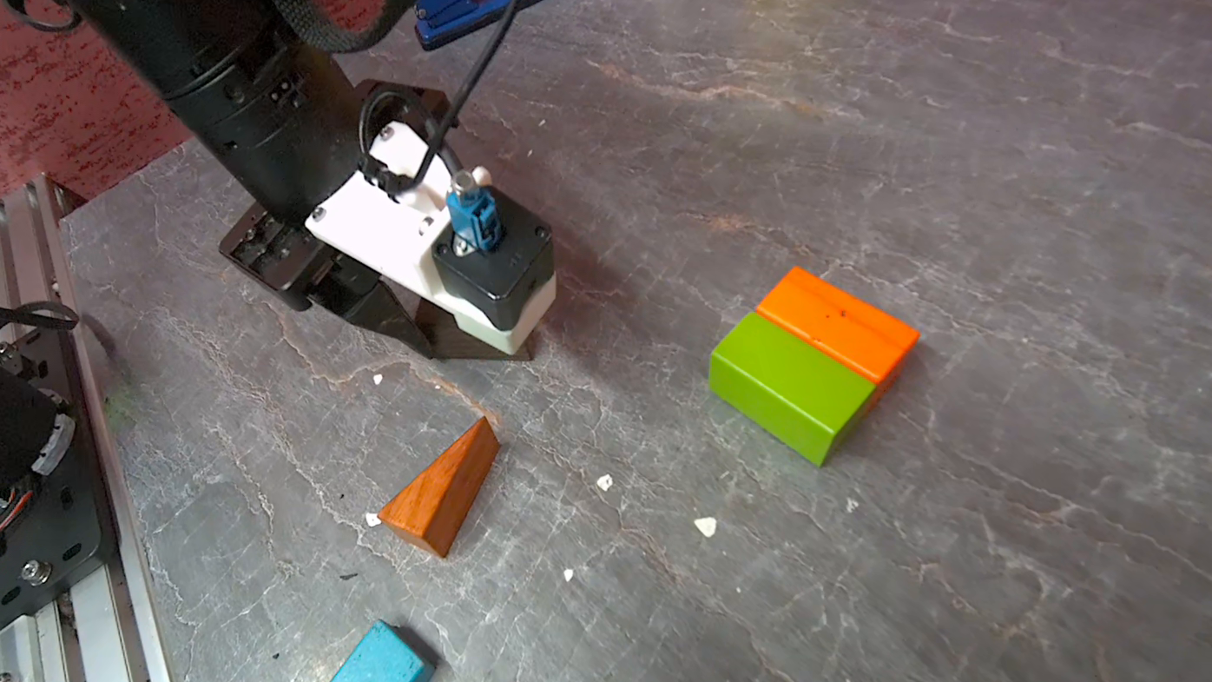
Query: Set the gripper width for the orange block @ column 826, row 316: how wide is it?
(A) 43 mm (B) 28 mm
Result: (B) 28 mm
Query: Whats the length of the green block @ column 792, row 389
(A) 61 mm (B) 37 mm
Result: (A) 61 mm
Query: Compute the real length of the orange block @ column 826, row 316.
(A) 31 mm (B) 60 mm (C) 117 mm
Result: (B) 60 mm
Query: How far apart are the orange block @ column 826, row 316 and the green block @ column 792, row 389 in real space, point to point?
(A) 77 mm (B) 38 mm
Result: (B) 38 mm
